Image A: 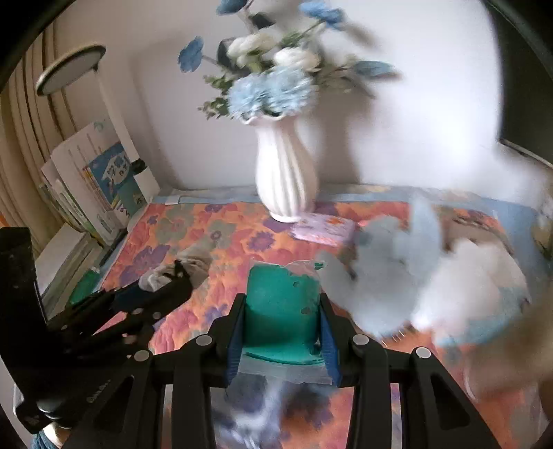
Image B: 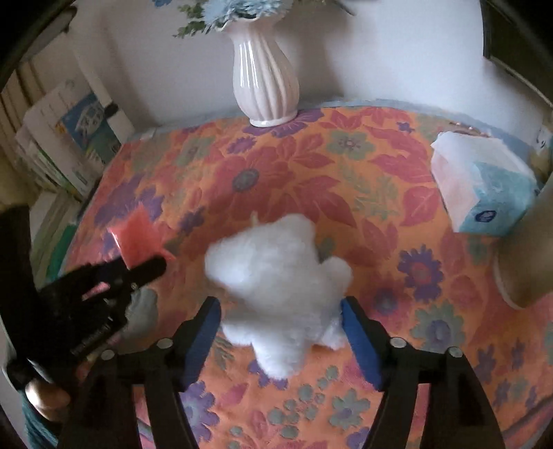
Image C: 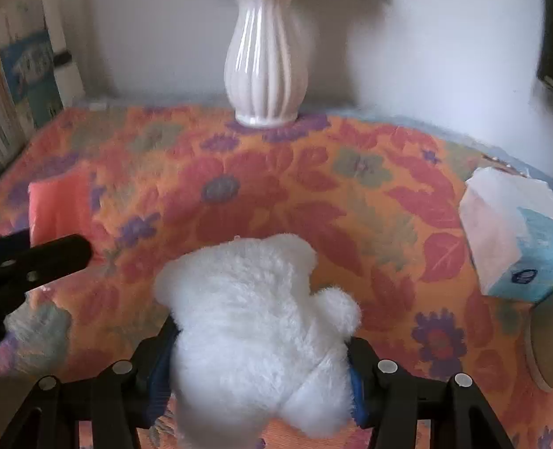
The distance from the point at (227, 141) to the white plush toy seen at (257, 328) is 228 mm.
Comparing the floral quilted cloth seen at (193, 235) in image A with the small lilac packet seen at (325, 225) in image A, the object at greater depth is the floral quilted cloth.
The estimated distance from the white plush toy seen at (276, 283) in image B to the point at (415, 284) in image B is 100 mm.
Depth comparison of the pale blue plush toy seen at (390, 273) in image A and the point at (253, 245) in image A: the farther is the point at (253, 245) in image A.
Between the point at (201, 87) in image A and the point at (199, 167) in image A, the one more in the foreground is the point at (201, 87) in image A.
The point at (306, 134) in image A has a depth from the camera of 341 mm.
